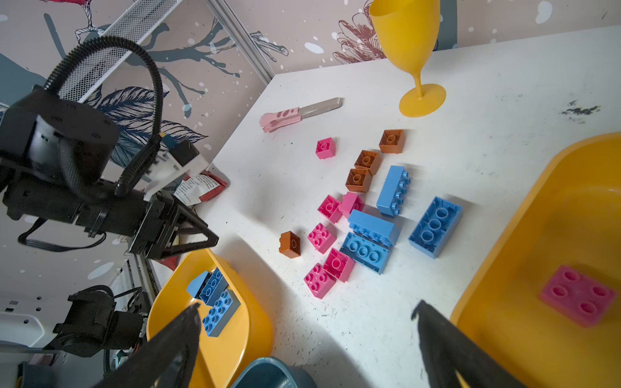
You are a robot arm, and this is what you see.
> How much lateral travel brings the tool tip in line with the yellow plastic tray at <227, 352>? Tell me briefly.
12.8 centimeters left, approximately.
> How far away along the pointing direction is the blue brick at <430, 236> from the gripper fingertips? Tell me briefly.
I'd say 15.0 centimeters.
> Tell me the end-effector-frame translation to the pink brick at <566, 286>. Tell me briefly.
Go 21.7 centimeters right, 6.2 centimeters down and 6.5 centimeters forward.
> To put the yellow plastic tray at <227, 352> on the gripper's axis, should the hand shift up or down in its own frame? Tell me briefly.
Move the gripper down.
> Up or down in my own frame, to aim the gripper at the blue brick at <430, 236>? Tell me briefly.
Move down.
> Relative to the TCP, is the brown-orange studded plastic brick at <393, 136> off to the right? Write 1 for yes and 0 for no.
1
